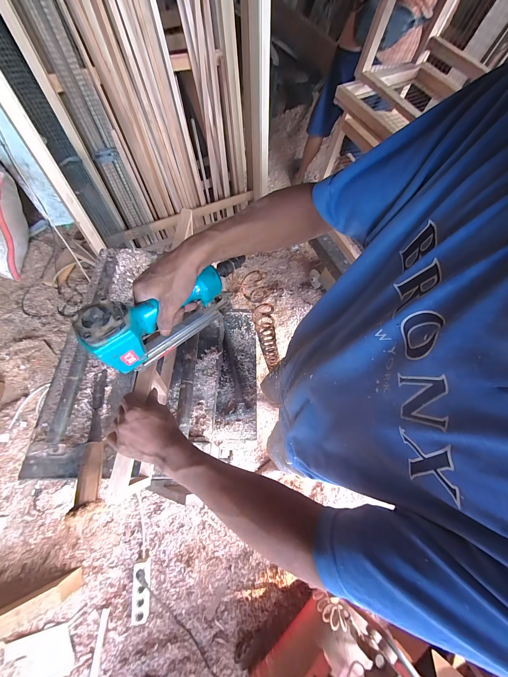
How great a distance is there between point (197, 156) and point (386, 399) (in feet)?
6.638

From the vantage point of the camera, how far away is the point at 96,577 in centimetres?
107.2

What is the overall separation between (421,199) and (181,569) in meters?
1.481

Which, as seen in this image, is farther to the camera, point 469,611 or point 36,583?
point 36,583

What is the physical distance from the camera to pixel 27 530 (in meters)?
1.130

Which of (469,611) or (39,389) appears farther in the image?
(39,389)

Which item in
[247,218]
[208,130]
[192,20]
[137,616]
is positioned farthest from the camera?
[208,130]

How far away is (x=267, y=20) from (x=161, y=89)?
0.639 metres

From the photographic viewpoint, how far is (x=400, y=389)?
23.8 cm

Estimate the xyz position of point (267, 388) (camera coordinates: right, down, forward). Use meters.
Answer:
(0.050, 0.179, 0.882)

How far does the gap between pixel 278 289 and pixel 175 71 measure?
1.252 meters

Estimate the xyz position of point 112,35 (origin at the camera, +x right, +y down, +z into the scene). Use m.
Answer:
(-0.633, -1.359, 1.094)

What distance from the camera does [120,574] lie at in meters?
1.082

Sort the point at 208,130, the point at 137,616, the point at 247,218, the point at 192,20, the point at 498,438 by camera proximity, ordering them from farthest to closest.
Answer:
1. the point at 208,130
2. the point at 192,20
3. the point at 137,616
4. the point at 247,218
5. the point at 498,438

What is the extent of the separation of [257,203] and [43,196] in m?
2.292

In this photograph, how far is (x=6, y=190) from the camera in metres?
1.500

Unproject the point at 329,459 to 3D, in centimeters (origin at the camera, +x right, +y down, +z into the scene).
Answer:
(12.5, 20.0, 40.2)

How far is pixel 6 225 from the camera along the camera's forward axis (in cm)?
158.0

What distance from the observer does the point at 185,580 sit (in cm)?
104.5

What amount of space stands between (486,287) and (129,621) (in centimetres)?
164.1

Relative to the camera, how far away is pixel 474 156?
0.192m

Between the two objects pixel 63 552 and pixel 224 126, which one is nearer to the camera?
pixel 63 552

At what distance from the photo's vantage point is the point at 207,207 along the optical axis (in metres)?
1.670
